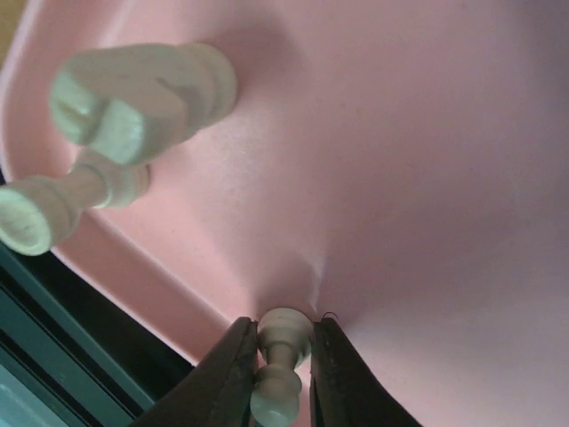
[request] For this image, determine the depth of the pink tray at x=427, y=160. Reply in plain English.
[reply] Approximately 2.8 inches.
[request] From the camera's point of view, is the cream pawn at x=282, y=342 more than 4.5 inches away?
[reply] no
[request] Find the distance between pixel x=484, y=78 and the camera. Reply in plain English.
[reply] Its depth is about 2.5 inches.
